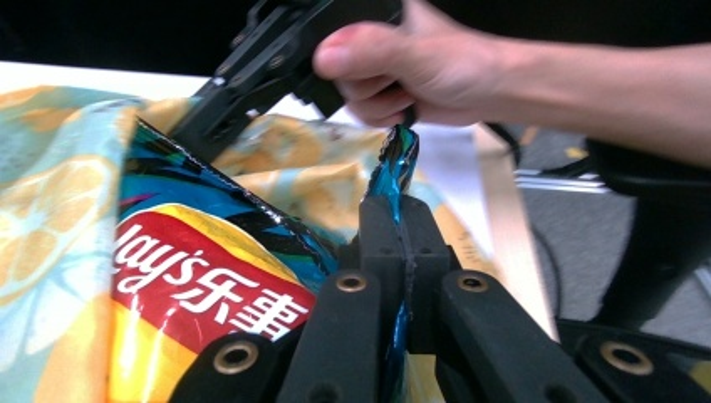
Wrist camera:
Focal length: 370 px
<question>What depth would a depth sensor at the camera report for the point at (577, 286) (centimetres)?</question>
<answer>101.7 centimetres.</answer>
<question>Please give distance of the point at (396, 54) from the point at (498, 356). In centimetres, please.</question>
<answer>15.1 centimetres.</answer>
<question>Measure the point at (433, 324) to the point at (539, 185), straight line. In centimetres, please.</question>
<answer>134.8 centimetres.</answer>
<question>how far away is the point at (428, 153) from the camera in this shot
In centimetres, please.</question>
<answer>30.9 centimetres.</answer>
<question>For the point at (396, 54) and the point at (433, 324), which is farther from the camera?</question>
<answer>The point at (396, 54).</answer>
